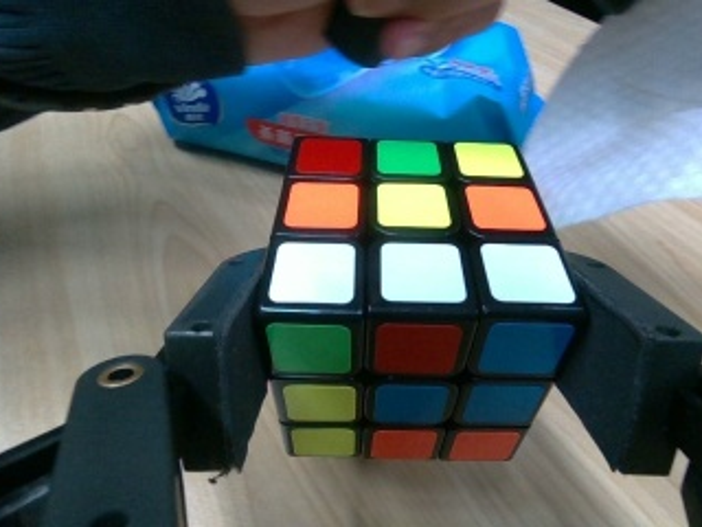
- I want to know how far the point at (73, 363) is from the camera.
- 0.177 meters.
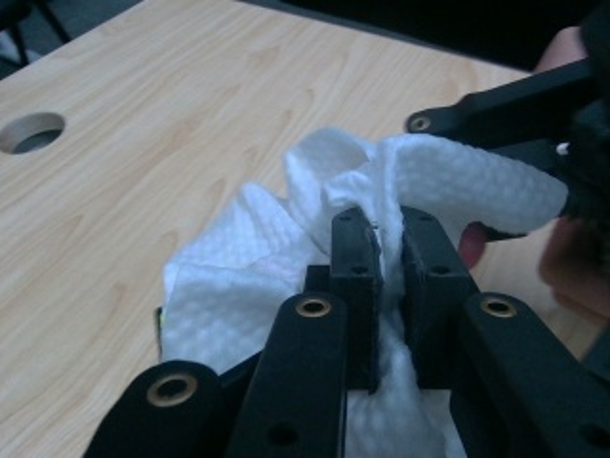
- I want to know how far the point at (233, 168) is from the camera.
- 0.292 meters.
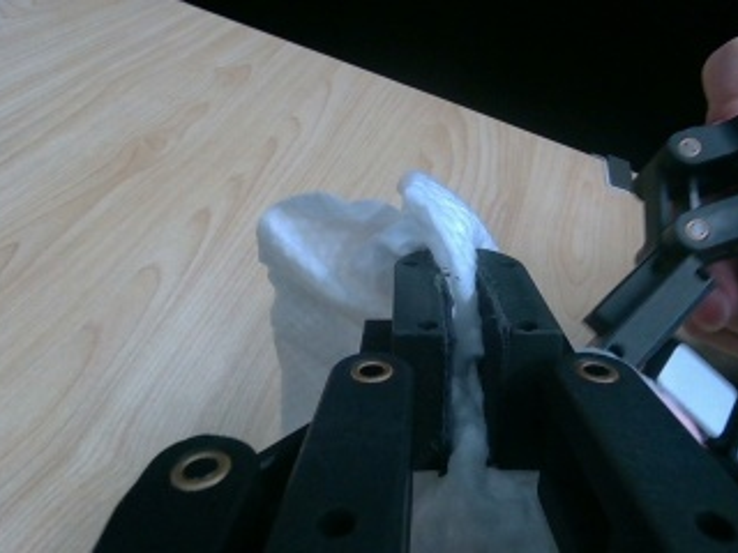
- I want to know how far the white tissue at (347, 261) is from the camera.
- 0.126 meters.
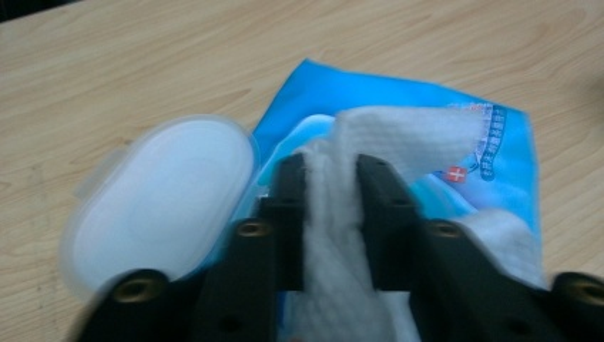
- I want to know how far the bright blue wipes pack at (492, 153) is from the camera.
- 0.112 meters.
